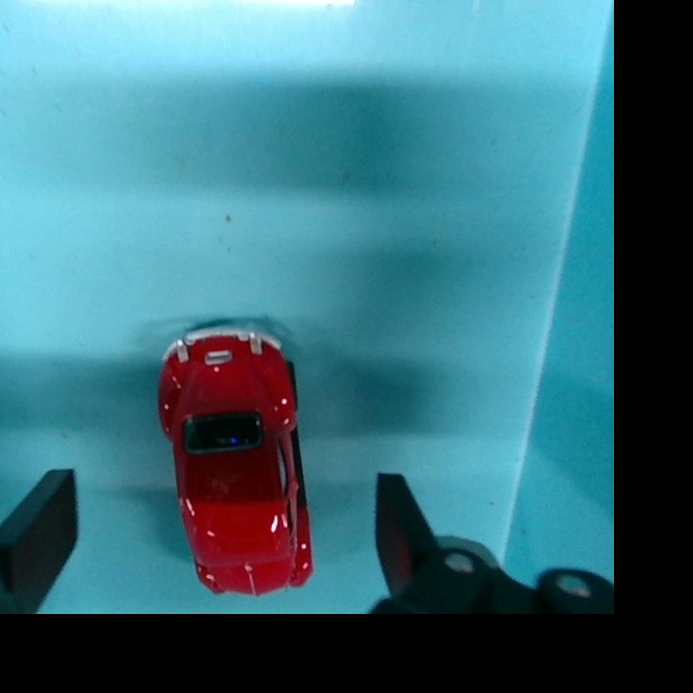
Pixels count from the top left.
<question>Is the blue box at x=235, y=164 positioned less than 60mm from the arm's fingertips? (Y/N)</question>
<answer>N</answer>
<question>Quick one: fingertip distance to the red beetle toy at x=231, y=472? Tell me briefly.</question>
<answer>5mm, roughly.</answer>
